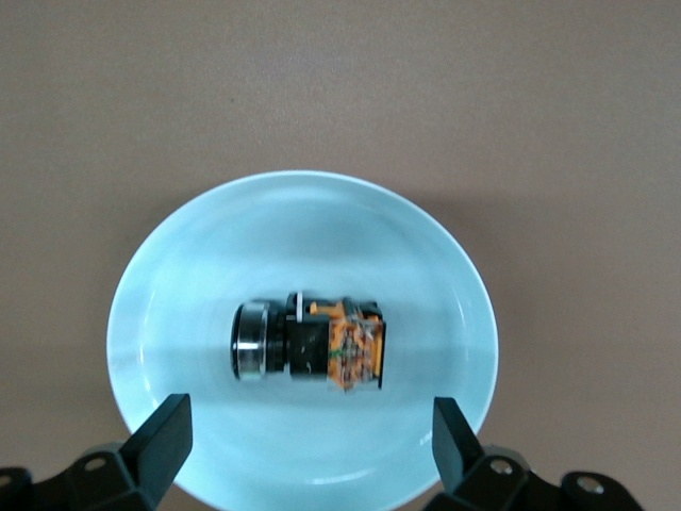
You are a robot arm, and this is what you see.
Point (313, 63) sits 0.180 metres from the camera.
The picture puts point (144, 296) at a depth of 0.192 metres.
The offset in depth of point (271, 407) relative to point (344, 201) is 0.030 metres.
Point (132, 191) is at a depth of 0.192 metres.
The camera sees point (221, 386) at a depth of 0.214 metres.
Looking through the camera, point (297, 231) is about 0.195 metres away.
The distance separating point (271, 407) and point (297, 231) is roughly 0.096 metres.
